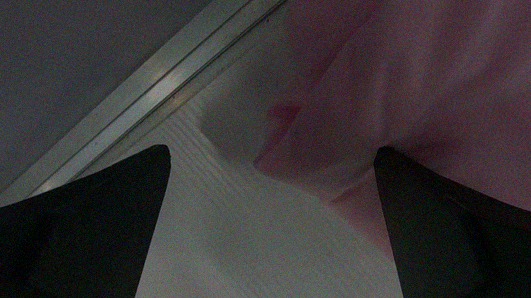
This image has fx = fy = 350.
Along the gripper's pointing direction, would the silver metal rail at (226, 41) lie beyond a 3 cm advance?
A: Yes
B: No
A

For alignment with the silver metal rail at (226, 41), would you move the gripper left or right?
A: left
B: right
A

